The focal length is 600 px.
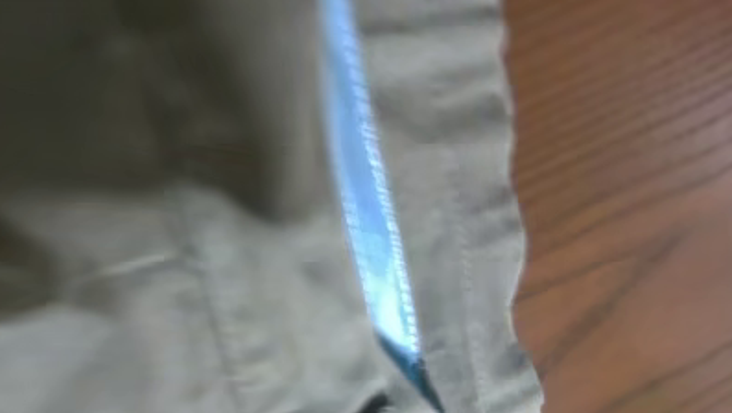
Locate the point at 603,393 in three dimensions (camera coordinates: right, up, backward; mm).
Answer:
(87, -70, -230)

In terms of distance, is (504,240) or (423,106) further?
(504,240)

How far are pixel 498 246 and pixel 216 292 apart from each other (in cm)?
8.1

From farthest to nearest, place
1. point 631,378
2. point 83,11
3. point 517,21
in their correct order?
point 631,378 > point 517,21 > point 83,11

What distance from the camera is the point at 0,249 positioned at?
0.362ft

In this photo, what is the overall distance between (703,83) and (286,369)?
0.506 ft

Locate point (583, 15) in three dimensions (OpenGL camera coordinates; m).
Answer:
(0.057, 0.050, -0.171)

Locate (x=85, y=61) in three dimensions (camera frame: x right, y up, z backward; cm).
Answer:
(-5.4, 2.8, -11.0)

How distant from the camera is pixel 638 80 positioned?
187 millimetres

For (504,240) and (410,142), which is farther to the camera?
(504,240)

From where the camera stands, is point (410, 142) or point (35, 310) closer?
point (35, 310)

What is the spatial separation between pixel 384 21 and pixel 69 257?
0.088 m

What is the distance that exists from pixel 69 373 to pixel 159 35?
0.076 metres

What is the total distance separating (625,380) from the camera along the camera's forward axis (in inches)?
9.18

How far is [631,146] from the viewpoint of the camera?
19.5 centimetres

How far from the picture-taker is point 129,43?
0.112 metres

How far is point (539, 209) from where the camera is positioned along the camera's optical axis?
186mm

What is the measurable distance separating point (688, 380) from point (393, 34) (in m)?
0.195

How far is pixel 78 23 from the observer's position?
0.353 feet

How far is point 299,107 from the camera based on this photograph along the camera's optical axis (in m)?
0.133

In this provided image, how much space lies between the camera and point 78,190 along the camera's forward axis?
0.115m

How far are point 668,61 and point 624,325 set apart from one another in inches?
3.54

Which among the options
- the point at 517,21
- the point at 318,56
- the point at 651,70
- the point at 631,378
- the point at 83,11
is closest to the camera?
the point at 83,11
